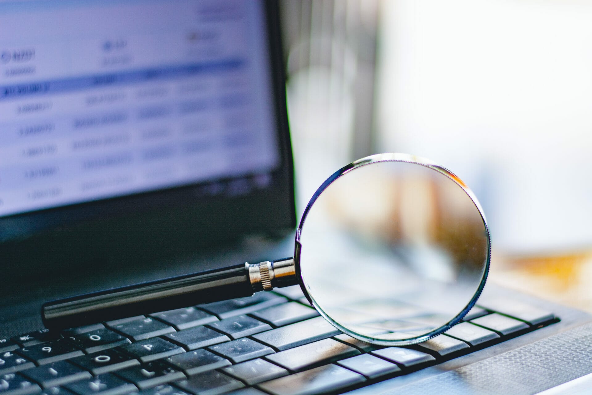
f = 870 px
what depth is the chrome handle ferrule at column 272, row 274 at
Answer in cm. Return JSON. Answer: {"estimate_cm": 31.7}
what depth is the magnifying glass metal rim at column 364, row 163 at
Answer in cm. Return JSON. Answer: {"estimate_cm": 32.5}
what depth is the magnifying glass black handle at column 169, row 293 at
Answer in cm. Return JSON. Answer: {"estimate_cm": 31.4}
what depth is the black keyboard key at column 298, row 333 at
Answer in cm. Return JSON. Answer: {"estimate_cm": 31.4}
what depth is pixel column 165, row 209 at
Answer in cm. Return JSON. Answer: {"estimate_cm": 40.4}
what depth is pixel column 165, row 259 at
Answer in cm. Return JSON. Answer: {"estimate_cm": 40.9}
